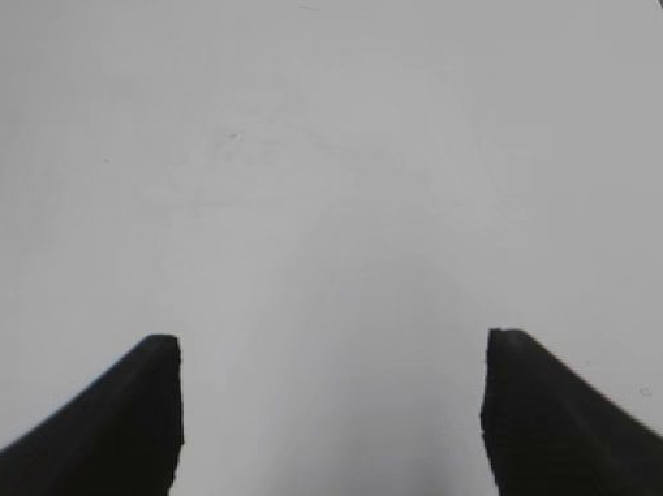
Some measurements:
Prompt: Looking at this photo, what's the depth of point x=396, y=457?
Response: 34.4 centimetres.

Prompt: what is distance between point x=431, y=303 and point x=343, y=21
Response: Looks like 29.7 centimetres.

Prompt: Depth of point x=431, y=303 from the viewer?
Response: The depth is 40.0 centimetres.

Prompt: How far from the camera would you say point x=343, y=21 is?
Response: Looks like 57.1 centimetres.

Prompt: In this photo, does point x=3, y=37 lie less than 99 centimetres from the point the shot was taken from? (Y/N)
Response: Y

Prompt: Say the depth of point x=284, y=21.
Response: The depth is 56.9 centimetres.

